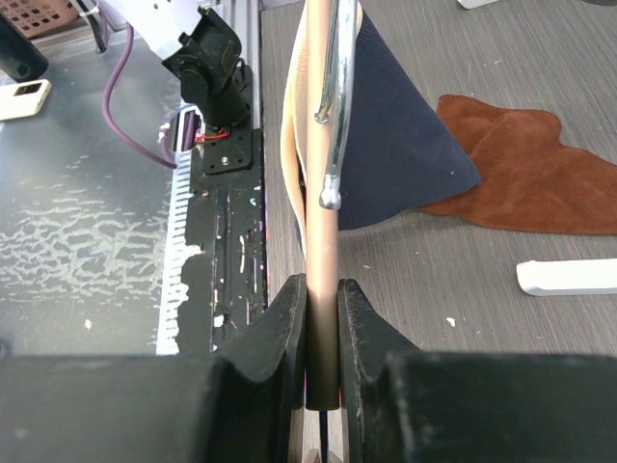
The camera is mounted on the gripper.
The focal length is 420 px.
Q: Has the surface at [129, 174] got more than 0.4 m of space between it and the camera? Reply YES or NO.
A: YES
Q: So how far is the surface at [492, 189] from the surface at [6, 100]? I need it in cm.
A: 82.0 cm
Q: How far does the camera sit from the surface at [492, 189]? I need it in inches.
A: 16.7 in
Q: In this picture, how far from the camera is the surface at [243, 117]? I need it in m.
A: 0.596 m
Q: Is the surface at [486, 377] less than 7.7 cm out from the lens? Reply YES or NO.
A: YES
